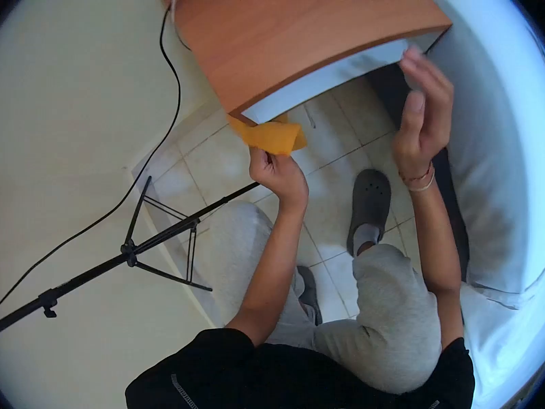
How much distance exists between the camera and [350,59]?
0.217 metres

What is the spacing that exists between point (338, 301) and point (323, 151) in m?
0.548

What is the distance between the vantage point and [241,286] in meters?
0.418

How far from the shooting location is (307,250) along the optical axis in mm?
717

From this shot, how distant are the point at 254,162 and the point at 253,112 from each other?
76 mm

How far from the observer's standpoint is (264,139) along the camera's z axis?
0.263 m

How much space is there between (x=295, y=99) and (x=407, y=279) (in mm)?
309

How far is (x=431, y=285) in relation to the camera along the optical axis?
27.1 centimetres

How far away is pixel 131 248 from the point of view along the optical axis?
0.425 m

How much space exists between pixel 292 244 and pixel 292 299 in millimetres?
214

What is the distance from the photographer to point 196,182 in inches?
30.15

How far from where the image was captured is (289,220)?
1.139 feet

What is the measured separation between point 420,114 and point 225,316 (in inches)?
19.95

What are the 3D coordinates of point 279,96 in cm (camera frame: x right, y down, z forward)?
(1.0, -14.1, 24.7)

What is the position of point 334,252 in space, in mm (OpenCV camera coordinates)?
(218, 165, 698)

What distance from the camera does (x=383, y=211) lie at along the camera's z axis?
0.586m

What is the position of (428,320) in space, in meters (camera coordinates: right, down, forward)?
(0.205, 0.148, 0.183)
